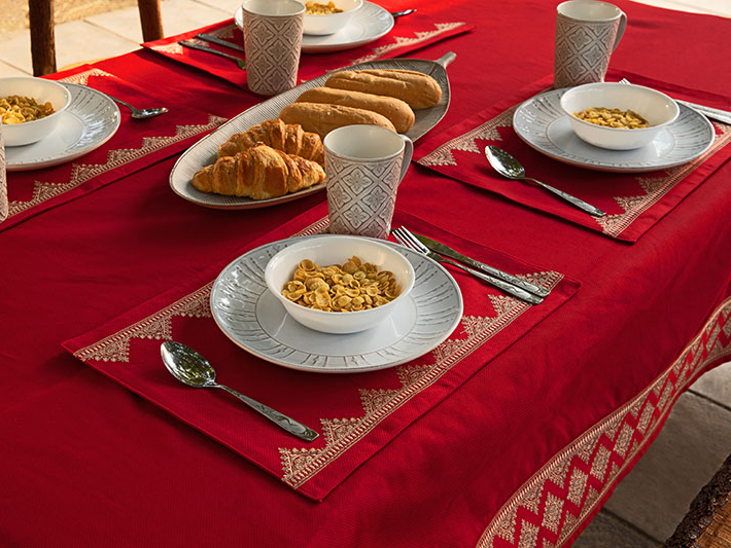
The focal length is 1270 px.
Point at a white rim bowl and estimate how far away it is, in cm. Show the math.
Pixel: (338, 256)
Opposite edges: (265, 278), (414, 280)
Apparent span = sqrt((414 - 265)**2 + (280 - 278)**2) = 149 px
True span ~ 15.6 cm
Distance = focal length * true span / apparent span = 1270 * 15.6 / 149 = 133.0 cm
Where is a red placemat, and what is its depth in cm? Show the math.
Pixel: (314, 394)
Opposite edges: (67, 349), (578, 287)
Apparent span = sqrt((578 - 67)**2 + (349 - 287)**2) = 515 px
True span ~ 50.7 cm
Distance = focal length * true span / apparent span = 1270 * 50.7 / 515 = 125.0 cm
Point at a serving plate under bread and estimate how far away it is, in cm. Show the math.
Pixel: (273, 110)
Opposite edges: (170, 182), (454, 57)
Apparent span = sqrt((454 - 170)**2 + (182 - 57)**2) = 310 px
True span ~ 41.4 cm
Distance = focal length * true span / apparent span = 1270 * 41.4 / 310 = 169.6 cm
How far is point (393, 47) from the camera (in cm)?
207.3
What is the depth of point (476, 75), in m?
1.974
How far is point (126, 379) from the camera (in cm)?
125.3
